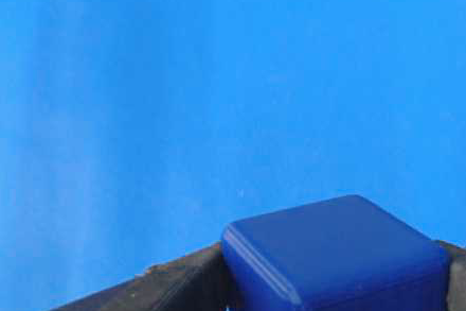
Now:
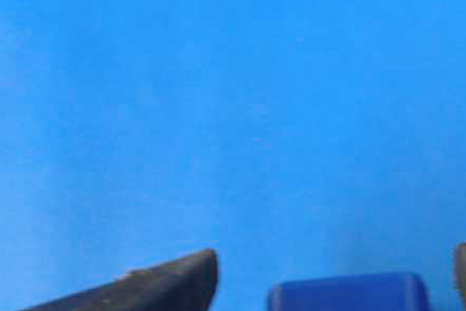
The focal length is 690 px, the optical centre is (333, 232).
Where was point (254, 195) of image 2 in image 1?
[270, 146]
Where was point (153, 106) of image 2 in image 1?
[193, 73]
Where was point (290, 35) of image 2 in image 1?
[303, 29]
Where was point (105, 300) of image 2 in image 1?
on the gripper
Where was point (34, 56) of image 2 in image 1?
[97, 24]
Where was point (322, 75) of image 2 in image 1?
[325, 62]
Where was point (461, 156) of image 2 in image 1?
[424, 130]
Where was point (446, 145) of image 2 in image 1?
[414, 122]
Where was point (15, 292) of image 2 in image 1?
[81, 204]
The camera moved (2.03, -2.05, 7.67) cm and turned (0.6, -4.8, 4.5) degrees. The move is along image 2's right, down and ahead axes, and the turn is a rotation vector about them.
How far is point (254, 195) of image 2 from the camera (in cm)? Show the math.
In image 1: (270, 146)
Lens distortion: small
With the camera's turn undone = (270, 146) rotated by (-0.6, 4.8, -4.5) degrees = (322, 157)
Disparity in x = 322 - 254 = 68 px
Pixels from centre = 322 - 333 = -11 px
Depth = (focal length * move right - pixels from centre * move ahead) / disparity = (690 * 2.03 - (-11) * 7.67) / 68 = (1400.7 - (-84.37)) / 68 = 1485.07 / 68 = 21.8 cm
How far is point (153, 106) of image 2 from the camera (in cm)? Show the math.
In image 1: (193, 73)
Lens distortion: small
With the camera's turn undone = (193, 73) rotated by (-0.6, 4.8, -4.5) degrees = (241, 92)
Disparity in x = 241 - 153 = 88 px
Pixels from centre = 241 - 333 = -92 px
Depth = (focal length * move right - pixels from centre * move ahead) / disparity = (690 * 2.03 - (-92) * 7.67) / 88 = (1400.7 - (-705.64)) / 88 = 2106.34 / 88 = 23.9 cm
